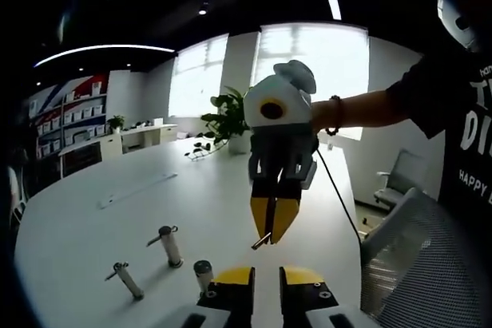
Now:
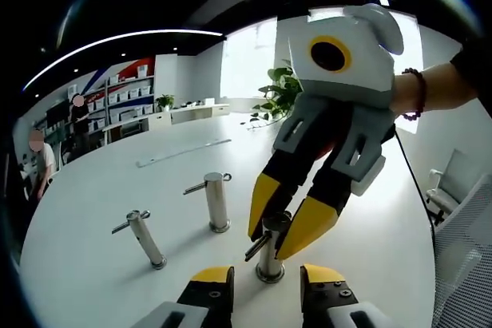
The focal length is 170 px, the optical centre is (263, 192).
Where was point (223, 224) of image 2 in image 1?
[178, 261]
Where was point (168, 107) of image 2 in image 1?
[119, 128]
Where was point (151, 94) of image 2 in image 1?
[103, 114]
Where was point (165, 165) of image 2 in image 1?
[124, 206]
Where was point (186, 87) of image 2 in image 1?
[136, 106]
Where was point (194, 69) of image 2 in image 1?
[145, 87]
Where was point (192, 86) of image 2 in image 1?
[142, 105]
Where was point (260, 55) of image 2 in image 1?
[209, 73]
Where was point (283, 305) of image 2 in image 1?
hidden
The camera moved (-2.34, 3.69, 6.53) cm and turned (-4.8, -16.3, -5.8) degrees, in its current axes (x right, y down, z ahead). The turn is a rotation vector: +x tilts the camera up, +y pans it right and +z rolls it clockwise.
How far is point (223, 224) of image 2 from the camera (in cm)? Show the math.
Same point in image 1: (178, 261)
Lens distortion: too large to triangulate
Depth ~ 18.3 cm
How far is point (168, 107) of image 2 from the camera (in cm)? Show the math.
Same point in image 1: (119, 128)
Lens distortion: too large to triangulate
Depth ~ 258.2 cm
